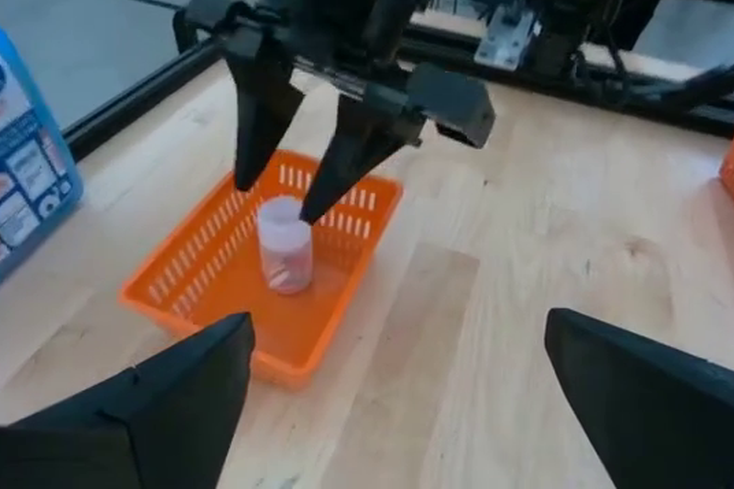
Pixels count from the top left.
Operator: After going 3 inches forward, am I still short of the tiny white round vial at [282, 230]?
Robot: Yes
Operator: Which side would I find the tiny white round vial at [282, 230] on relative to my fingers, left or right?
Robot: Left
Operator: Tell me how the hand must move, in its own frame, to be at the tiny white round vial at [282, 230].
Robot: 2.2 inches to the left, then 1.0 inches down, then 6.1 inches forward
